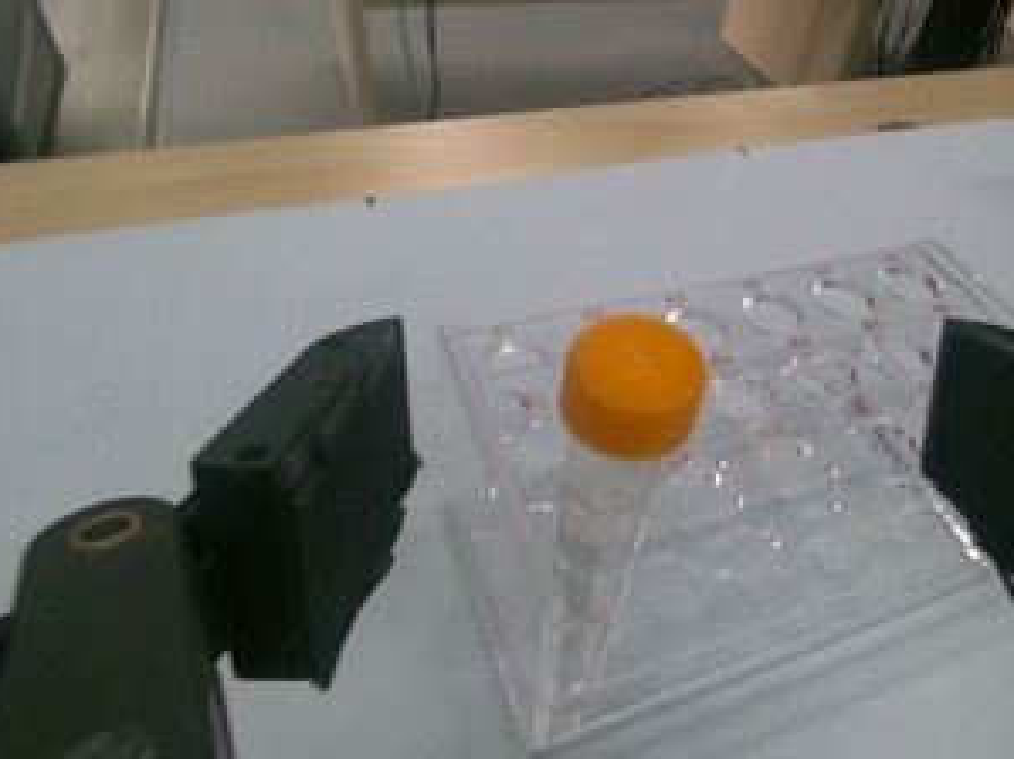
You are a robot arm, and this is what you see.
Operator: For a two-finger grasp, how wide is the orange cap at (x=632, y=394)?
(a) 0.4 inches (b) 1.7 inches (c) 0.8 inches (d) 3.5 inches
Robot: (c) 0.8 inches
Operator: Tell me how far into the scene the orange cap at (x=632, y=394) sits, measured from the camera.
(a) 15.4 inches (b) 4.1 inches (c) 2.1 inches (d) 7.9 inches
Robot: (b) 4.1 inches
